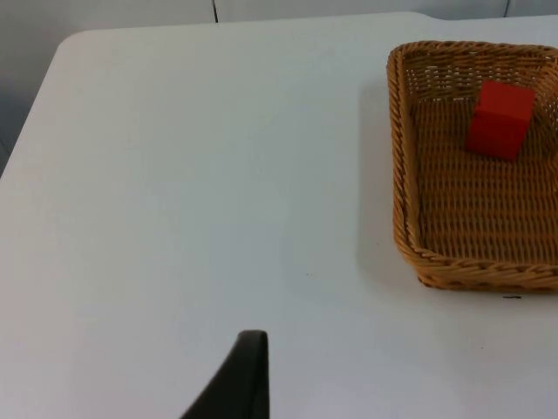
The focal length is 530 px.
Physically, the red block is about 6.8 centimetres in length.
